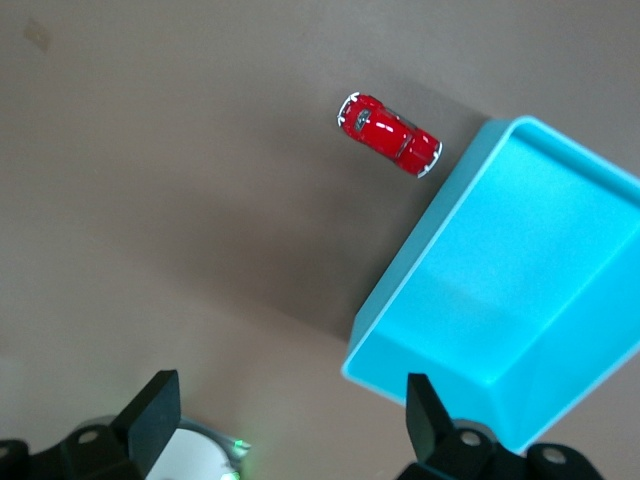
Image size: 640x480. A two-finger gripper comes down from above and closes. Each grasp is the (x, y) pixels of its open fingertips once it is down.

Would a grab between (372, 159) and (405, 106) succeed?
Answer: Yes

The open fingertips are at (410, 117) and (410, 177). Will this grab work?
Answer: No

